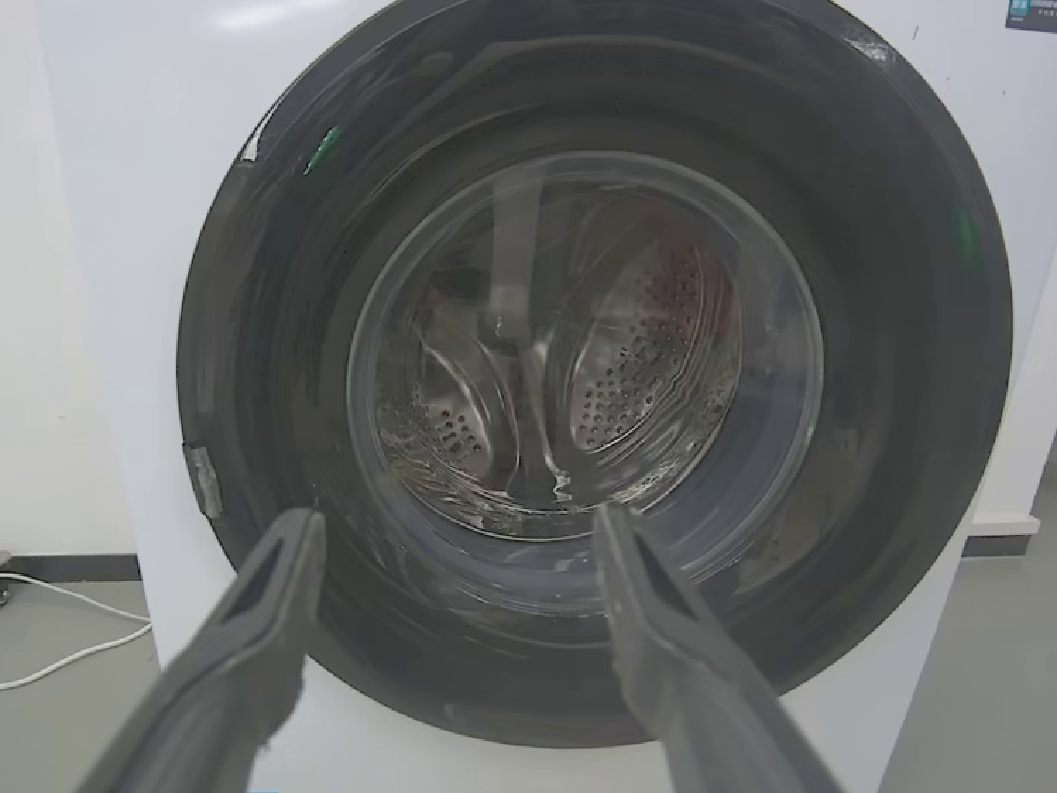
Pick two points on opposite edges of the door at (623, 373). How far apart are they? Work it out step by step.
Physical size ~ 48.8 cm
Edges: (178, 373), (1006, 373)
Size in pixels = 1006 - 178 = 828 px
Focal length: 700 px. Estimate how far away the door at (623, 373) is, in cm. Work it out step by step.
Distance from the camera = focal length * physical size / size in pixels = 700 * 48.8 / 828 = 41.3 cm
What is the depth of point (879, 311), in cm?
40.1
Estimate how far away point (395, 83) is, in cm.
35.2
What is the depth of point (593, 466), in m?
0.542
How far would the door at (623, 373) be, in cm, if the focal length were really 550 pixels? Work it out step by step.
Distance from the camera = focal length * physical size / size in pixels = 550 * 48.8 / 828 = 32.4 cm
